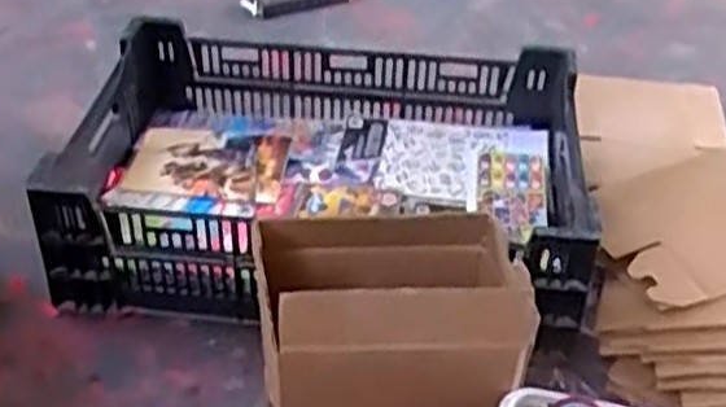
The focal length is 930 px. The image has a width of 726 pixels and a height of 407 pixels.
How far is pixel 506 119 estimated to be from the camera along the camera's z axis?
1271 millimetres

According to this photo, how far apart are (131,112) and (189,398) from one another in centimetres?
42.3

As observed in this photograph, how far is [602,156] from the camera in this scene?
1.293 meters

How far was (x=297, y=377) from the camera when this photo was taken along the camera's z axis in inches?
33.74

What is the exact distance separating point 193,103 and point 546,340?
587mm

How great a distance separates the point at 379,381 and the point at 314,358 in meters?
0.069

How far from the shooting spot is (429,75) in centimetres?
125.0

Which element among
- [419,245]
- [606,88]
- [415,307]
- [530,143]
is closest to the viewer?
[415,307]

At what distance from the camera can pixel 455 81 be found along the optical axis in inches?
49.49

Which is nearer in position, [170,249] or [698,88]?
[170,249]

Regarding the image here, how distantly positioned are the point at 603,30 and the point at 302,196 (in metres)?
0.745

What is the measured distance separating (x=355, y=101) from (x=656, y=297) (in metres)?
0.482

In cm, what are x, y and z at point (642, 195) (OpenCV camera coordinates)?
(35.5, -1.1, 119.4)

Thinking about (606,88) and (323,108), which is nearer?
(323,108)

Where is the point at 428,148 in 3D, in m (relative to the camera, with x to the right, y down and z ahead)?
(0.087, -0.073, 1.243)

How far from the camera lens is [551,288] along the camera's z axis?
964mm

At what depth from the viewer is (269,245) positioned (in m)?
0.864

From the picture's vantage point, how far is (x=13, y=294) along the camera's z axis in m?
1.115

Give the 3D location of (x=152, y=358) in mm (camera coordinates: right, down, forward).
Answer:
(-236, 174, 1036)

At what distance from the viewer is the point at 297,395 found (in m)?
0.875

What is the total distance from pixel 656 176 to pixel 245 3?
75.3cm

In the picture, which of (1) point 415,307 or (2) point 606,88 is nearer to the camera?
(1) point 415,307

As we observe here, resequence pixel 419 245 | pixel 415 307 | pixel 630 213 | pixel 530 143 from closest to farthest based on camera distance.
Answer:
pixel 415 307 < pixel 419 245 < pixel 630 213 < pixel 530 143
